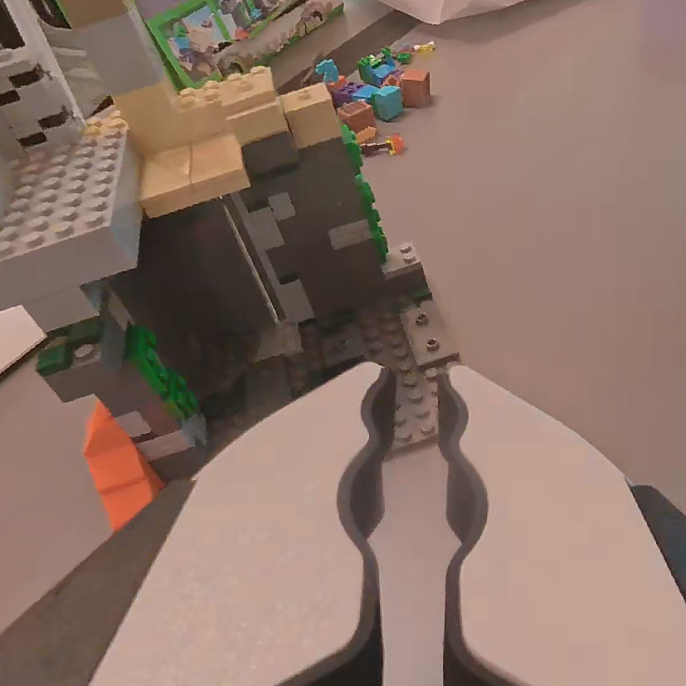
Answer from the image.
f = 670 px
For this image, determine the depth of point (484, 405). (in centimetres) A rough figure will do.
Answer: 11 cm.
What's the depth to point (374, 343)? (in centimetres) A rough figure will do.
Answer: 26 cm.
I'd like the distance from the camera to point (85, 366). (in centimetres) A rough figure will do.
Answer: 19 cm.
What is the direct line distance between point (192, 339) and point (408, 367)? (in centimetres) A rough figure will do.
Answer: 9 cm.
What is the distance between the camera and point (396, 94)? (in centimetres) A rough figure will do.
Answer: 42 cm.
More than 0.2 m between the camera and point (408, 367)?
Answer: Yes.
